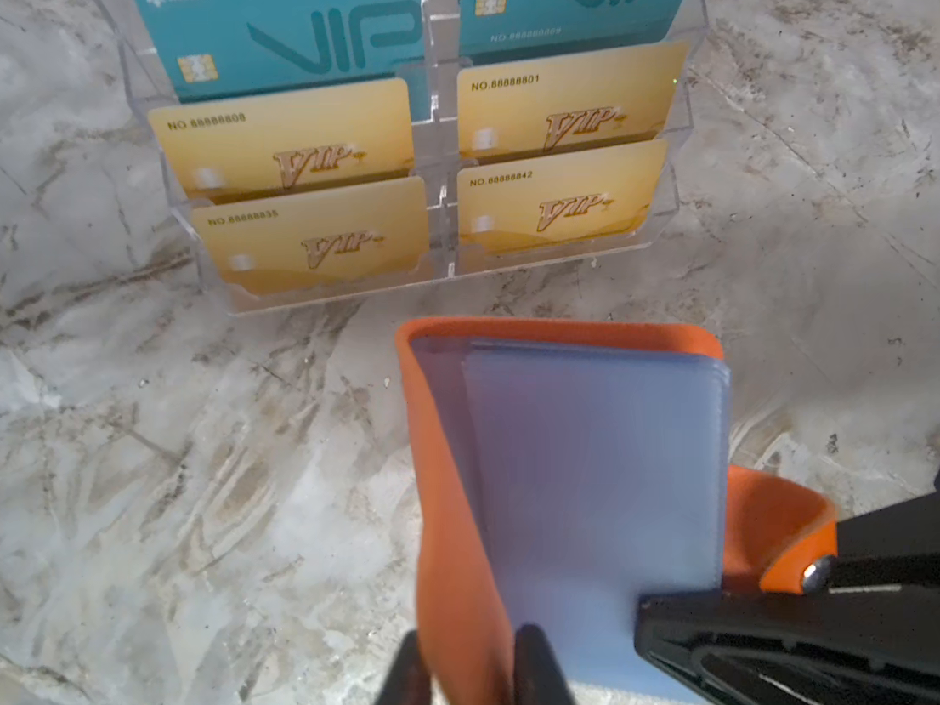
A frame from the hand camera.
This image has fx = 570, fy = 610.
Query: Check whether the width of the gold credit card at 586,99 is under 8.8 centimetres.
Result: yes
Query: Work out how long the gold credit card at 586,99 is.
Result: 8.5 centimetres
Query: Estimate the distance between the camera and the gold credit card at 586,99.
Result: 21.6 centimetres
